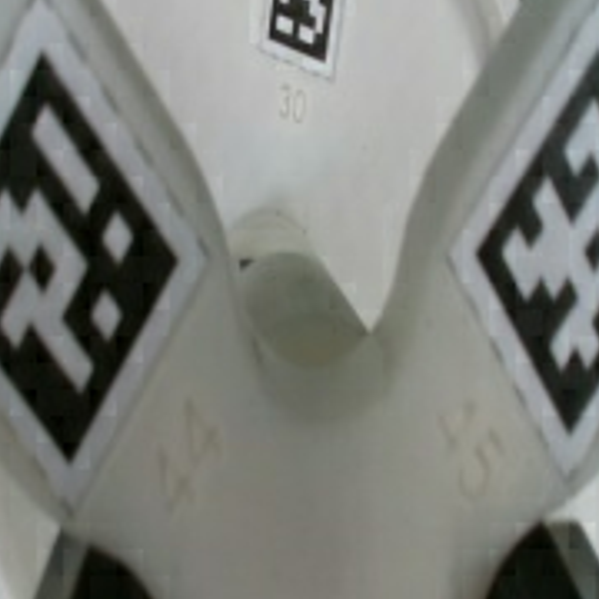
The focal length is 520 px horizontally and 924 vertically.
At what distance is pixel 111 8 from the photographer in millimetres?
163

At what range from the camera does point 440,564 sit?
74 millimetres

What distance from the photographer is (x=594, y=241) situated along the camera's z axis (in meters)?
0.064

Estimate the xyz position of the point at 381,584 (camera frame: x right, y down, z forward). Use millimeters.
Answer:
(11, 22, 74)

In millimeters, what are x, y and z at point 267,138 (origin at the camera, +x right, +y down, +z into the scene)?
(-11, -31, 176)

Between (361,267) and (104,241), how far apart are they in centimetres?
13.4

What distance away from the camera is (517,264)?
0.210ft

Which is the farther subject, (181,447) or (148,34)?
(148,34)

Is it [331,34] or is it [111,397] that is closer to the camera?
[111,397]

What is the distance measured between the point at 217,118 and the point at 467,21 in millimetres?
87

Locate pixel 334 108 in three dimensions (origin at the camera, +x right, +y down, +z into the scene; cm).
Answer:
(1.2, -3.7, 17.9)

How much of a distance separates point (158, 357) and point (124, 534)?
1.5 cm

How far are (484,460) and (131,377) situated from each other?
45 mm

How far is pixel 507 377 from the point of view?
6.7 centimetres

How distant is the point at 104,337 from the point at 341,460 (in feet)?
0.102

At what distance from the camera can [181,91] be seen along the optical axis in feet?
0.559

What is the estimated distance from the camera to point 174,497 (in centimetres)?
6.8

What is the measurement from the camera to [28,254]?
0.194 ft

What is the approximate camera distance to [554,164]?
0.203 ft

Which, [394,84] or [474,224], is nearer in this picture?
[474,224]
